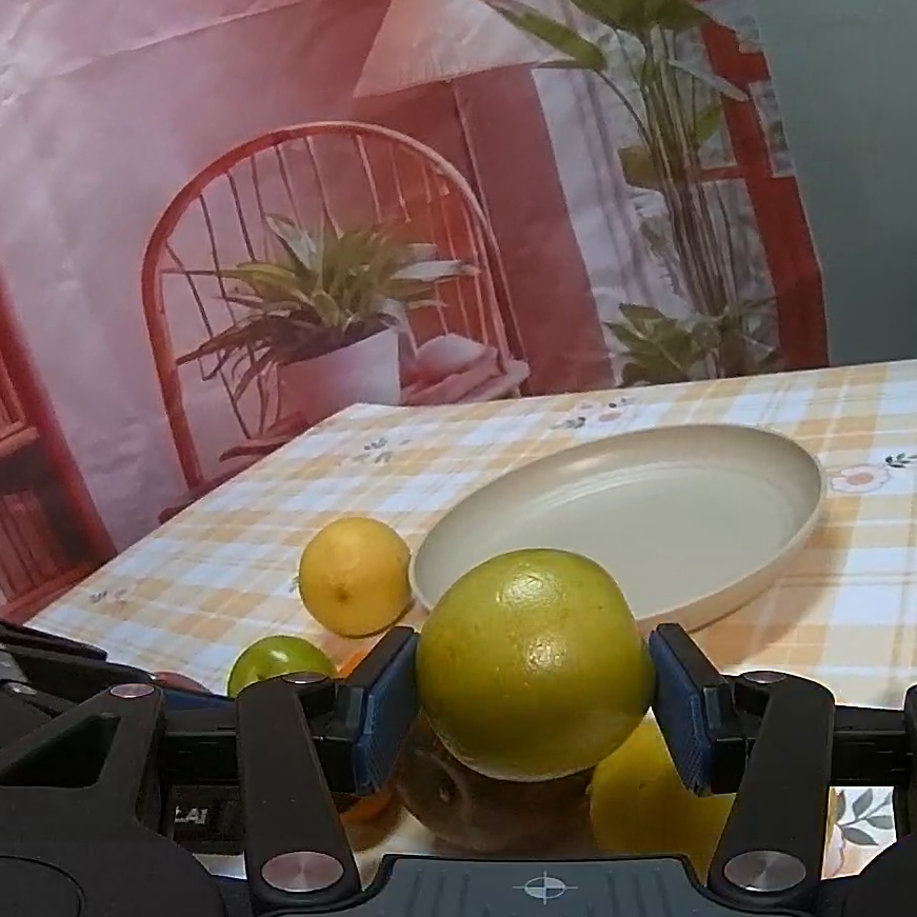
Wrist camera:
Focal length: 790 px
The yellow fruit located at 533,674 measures 0.04 m across.
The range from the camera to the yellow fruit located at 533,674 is 0.12 m.
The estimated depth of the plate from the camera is 0.38 m.
